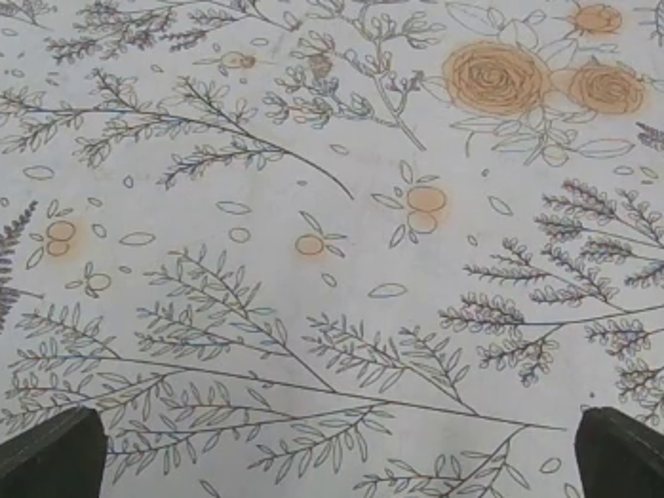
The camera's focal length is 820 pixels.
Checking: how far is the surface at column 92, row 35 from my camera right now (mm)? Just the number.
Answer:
318
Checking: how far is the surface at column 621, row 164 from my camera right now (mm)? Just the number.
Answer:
281
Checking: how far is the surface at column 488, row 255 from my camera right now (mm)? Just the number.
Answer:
257
